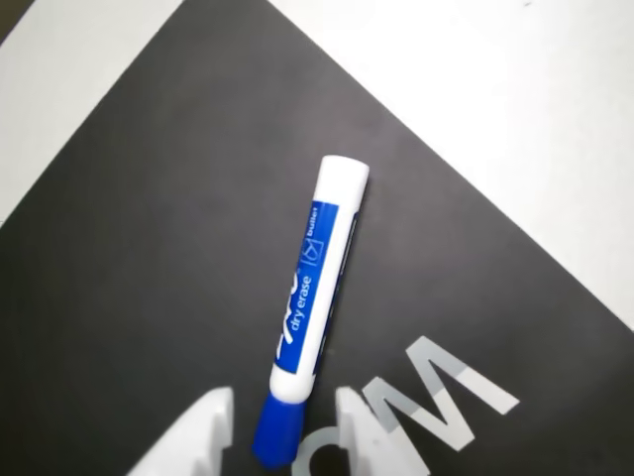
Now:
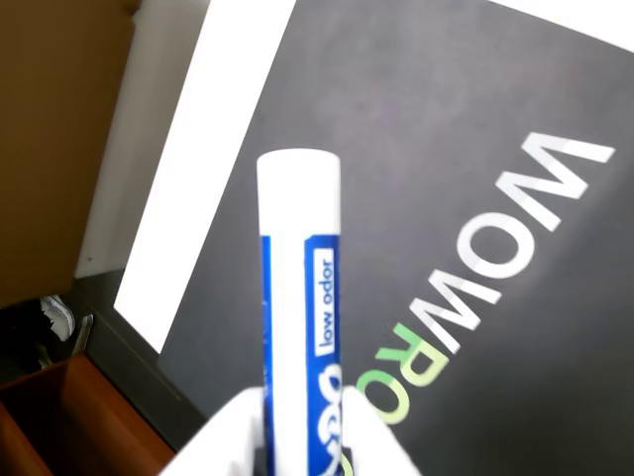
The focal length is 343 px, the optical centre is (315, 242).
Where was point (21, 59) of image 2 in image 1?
out of view
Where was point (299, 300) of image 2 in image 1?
moved
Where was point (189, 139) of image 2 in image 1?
out of view
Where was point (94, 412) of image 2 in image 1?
out of view
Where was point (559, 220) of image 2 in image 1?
[428, 469]
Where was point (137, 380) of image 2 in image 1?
out of view
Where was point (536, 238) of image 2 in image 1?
out of view
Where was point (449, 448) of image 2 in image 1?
out of view
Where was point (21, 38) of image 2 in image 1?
out of view
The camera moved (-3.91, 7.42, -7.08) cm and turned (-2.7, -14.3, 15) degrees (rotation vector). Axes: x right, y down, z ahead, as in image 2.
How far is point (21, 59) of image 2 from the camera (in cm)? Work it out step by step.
Same point in image 1: out of view, so can't triangulate
Depth by eye ~ 26.1 cm
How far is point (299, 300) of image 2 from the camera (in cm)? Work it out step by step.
Same point in image 1: it moved, so can't triangulate
Depth by eye ~ 8.9 cm
